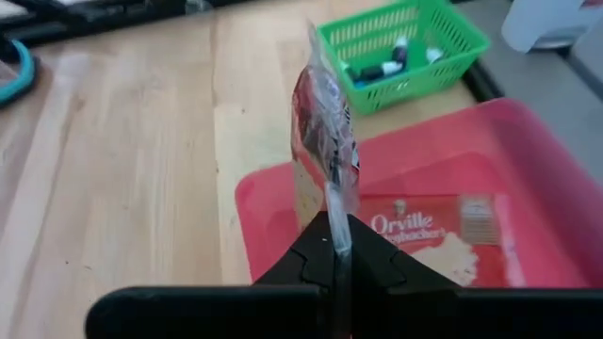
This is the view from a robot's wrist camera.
Q: Camera distance of the surface at x=201, y=278?
A: It's about 27.7 centimeters away.
Q: farther from camera: the packet at x=324, y=132 or the pink bin at x=528, y=159?
A: Probably the pink bin.
Q: distance from the packet at x=324, y=132 to the pink bin at x=528, y=159?
A: ~25.8 centimeters
